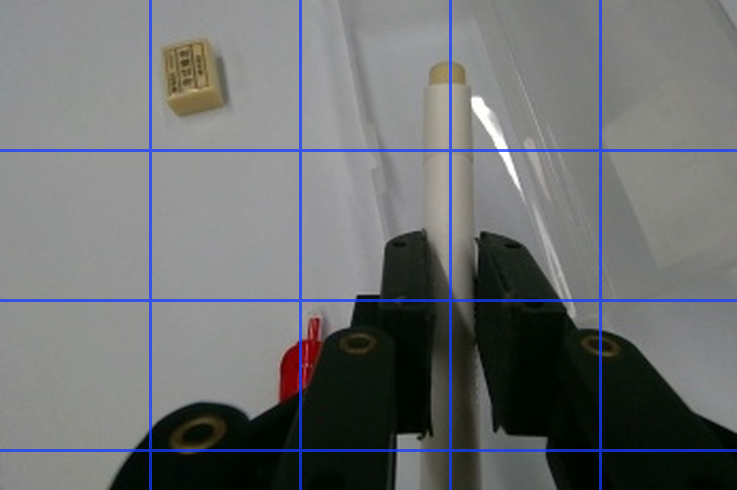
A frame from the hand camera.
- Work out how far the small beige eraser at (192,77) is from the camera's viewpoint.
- 209 mm
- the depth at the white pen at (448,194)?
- 91 mm
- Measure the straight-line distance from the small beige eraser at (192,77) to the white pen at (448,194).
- 171 mm
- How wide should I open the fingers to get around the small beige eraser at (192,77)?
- 25 mm
